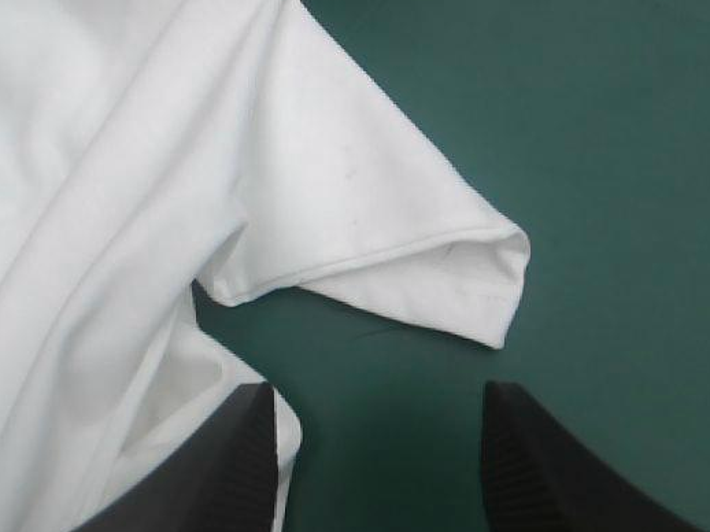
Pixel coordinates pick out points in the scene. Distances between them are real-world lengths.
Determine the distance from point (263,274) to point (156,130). 0.068 meters
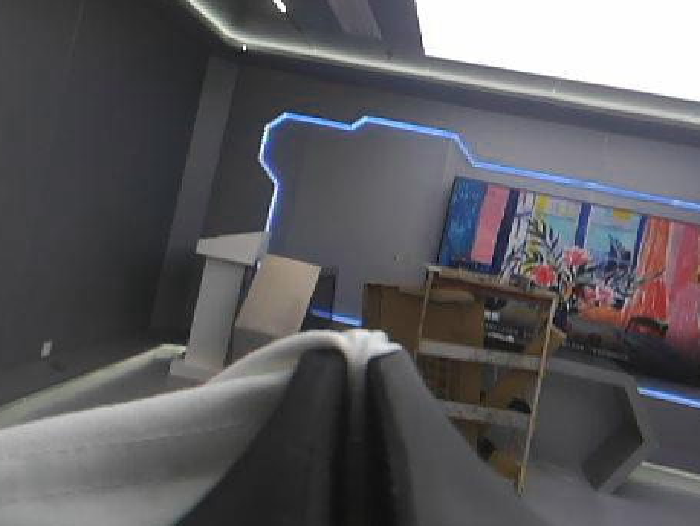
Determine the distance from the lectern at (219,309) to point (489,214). 2.328 meters
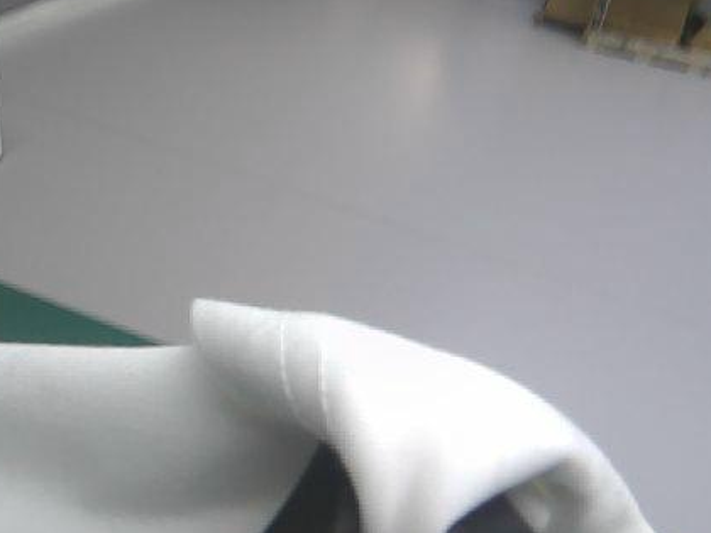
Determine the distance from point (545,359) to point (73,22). 2.602 meters
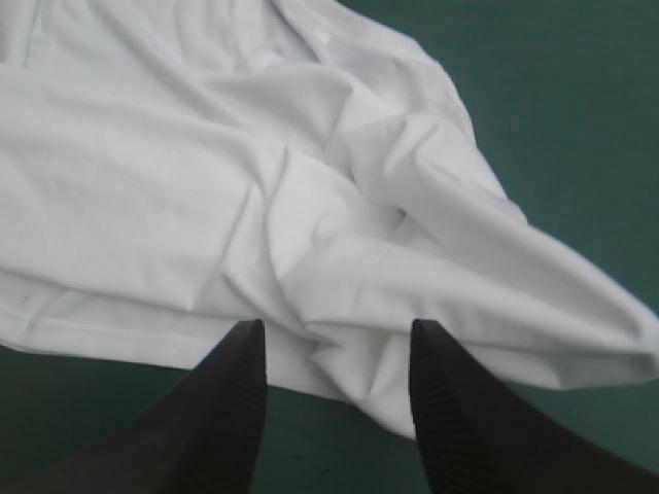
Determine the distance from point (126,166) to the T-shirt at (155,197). 0.036 meters
